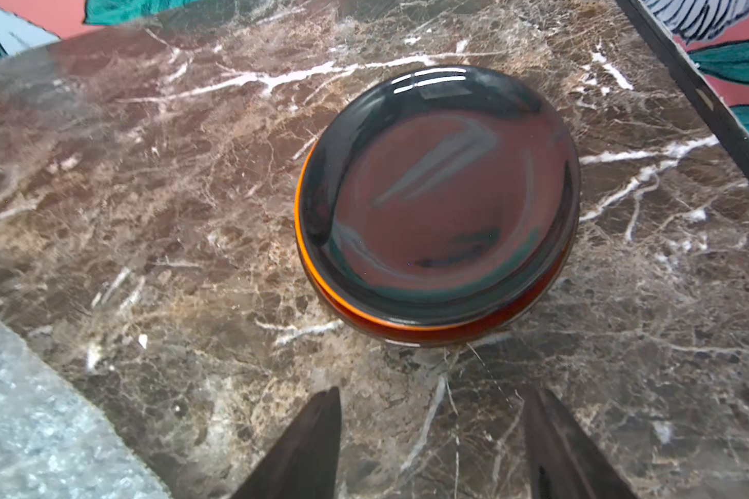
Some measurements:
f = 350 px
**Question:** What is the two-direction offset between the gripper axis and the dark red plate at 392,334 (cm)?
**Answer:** Left 1.7 cm, down 3.0 cm

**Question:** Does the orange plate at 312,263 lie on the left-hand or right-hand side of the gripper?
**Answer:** Left

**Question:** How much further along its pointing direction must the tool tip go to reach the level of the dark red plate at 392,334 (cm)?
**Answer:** 5.6 cm

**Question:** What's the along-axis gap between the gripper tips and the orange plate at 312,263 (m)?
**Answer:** 0.082 m

